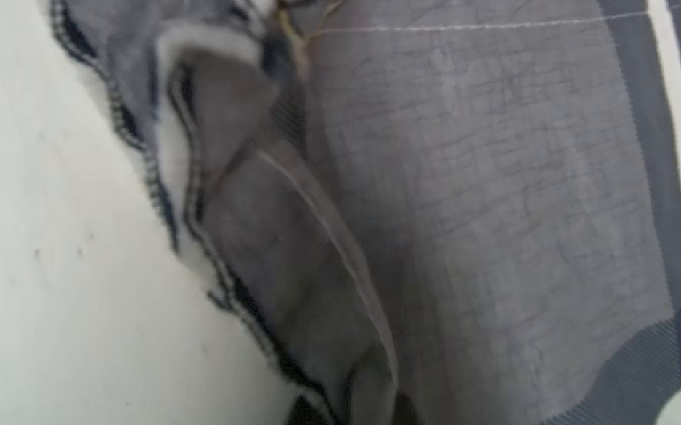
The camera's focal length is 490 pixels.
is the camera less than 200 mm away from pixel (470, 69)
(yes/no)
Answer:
Yes
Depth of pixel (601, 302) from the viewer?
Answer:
13.2 cm
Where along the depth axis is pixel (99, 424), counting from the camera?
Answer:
8.5 cm
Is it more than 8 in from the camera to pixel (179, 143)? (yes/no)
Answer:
No
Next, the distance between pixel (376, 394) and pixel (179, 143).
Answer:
5.4 cm
